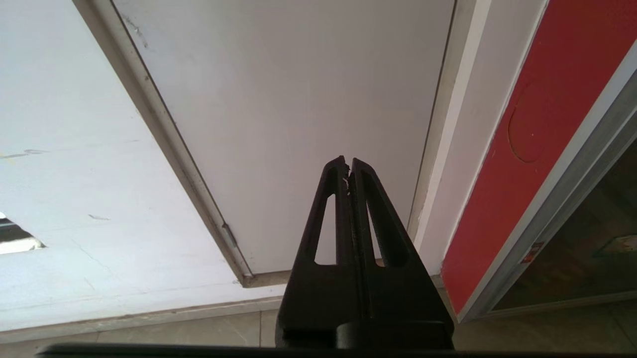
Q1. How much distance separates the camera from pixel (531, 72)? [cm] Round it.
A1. 53 centimeters

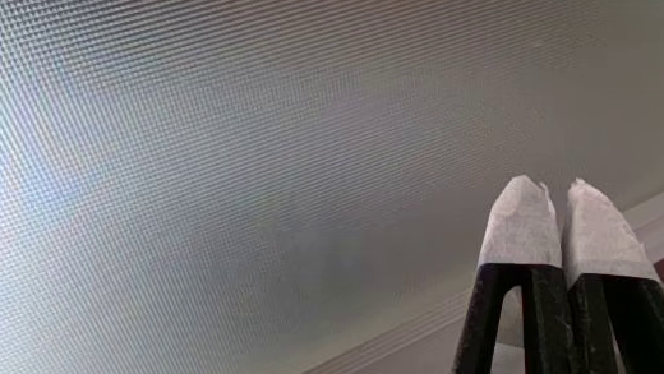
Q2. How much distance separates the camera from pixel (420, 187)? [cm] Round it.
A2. 21 centimeters

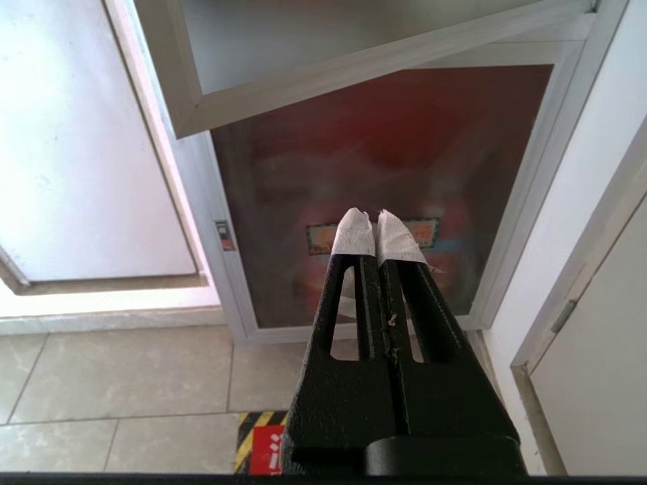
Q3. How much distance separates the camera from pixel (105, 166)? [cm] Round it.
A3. 103 centimeters

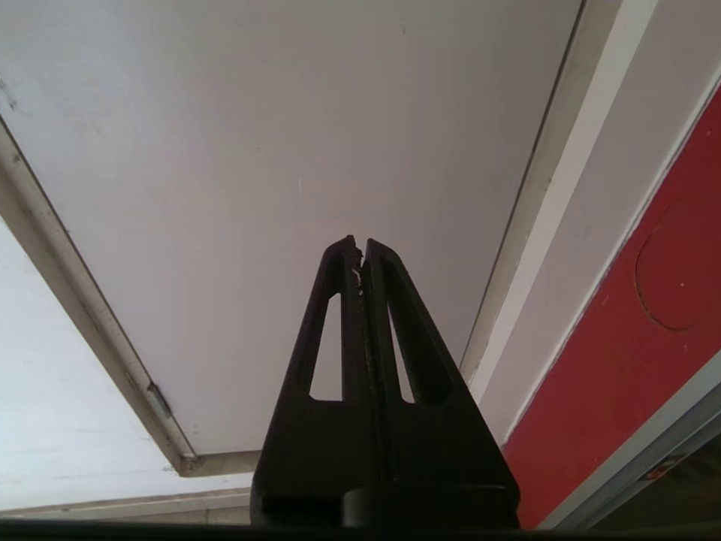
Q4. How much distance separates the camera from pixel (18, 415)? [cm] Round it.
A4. 72 centimeters

